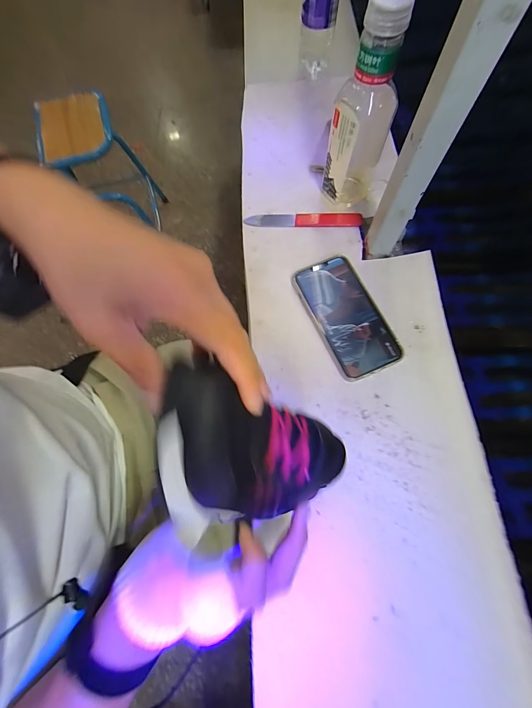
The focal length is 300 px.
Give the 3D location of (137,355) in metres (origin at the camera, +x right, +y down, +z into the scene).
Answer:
(-0.076, 0.001, 0.175)

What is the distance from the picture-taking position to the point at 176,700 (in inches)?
31.88

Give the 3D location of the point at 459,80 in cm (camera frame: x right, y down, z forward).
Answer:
(14.2, -20.2, 21.9)

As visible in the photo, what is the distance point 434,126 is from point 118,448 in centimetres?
49.1

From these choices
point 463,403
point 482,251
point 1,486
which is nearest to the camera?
point 1,486

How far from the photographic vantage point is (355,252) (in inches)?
16.21

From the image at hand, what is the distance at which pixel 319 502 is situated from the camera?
317 mm

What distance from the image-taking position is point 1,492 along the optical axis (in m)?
0.219

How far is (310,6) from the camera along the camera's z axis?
1.619 ft

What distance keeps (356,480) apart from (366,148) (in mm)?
427

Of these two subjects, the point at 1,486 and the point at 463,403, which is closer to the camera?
the point at 1,486

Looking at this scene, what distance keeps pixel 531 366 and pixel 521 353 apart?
22 mm

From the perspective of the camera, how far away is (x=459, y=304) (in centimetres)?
46.3

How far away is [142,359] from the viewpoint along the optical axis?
0.177m

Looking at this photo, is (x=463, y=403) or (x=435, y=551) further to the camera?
(x=463, y=403)

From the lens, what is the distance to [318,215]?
43.5 centimetres

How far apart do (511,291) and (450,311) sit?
0.111m

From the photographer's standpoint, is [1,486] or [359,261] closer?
[1,486]

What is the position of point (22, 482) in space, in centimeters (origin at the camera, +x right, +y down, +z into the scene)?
(-19.4, 10.2, 23.7)

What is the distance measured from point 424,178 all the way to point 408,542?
367 mm

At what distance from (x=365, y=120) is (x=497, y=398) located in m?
0.403

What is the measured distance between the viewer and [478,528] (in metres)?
0.303

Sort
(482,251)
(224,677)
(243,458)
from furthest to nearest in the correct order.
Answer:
(224,677)
(482,251)
(243,458)
